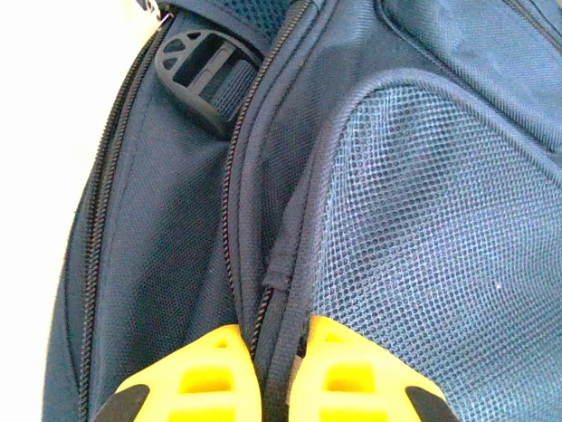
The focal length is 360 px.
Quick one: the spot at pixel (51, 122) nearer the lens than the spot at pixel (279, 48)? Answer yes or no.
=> No.
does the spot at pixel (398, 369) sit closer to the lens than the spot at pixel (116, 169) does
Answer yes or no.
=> Yes.
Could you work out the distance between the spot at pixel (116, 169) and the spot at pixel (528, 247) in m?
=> 0.152m.
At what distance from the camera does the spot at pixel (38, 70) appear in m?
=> 0.134m.
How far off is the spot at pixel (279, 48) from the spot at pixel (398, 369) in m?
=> 0.097m.
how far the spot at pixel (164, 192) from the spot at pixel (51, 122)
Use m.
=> 0.057m.
